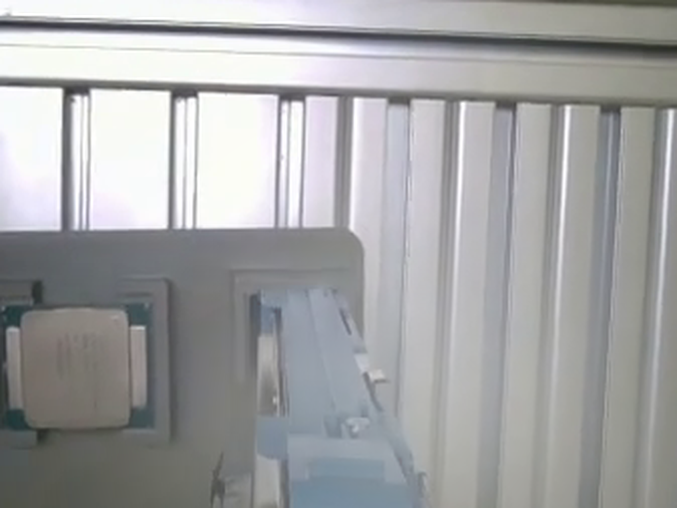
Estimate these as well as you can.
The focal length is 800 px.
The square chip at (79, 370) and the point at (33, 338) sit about 20 millimeters from each other.
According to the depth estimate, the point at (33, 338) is 269 millimeters from the camera.
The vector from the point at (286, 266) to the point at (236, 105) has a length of 64 millimeters.
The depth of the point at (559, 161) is 321 millimeters.
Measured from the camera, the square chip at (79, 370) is 271 millimeters away.
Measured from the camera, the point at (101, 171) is 293 millimeters away.
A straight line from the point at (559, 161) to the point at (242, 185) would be 124 millimeters long.
